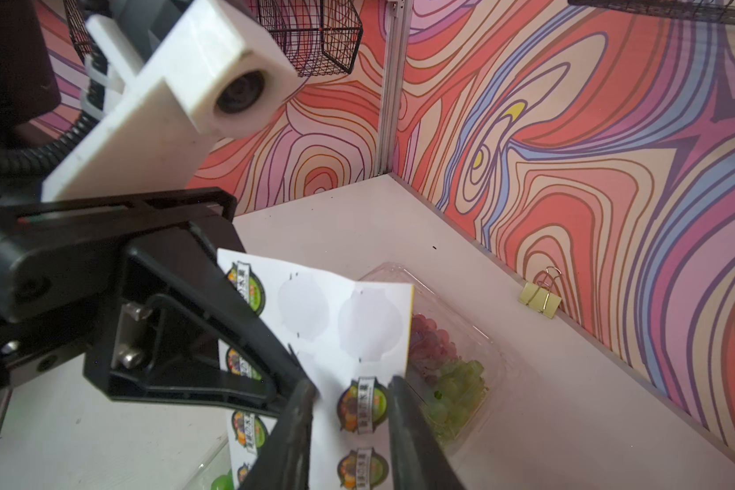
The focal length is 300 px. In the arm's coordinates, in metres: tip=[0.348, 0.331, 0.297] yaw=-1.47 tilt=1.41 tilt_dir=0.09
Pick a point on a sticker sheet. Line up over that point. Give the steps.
Sticker sheet: pixel (342, 321)
Where the gripper would land: (351, 414)
Error right in the image ≈ -0.005 m
Error up in the image ≈ 0.016 m
Image right, in the arm's axes = (cos(yaw), sin(yaw)) = (cos(-1.47), sin(-1.47)) = (0.101, -0.995)
Image up, in the arm's axes = (-sin(yaw), cos(yaw)) = (0.995, 0.101)
Move = error right × image right + error up × image up = -0.005 × (0.101, -0.995) + 0.016 × (0.995, 0.101) = (0.015, 0.007) m
Target = tip + move = (0.348, 0.331) + (0.015, 0.007) = (0.363, 0.338) m
Length of the move = √(0.015² + 0.007²) = 0.017 m
Already lined up (within 0.02 m)? 0.017 < 0.02, so yes
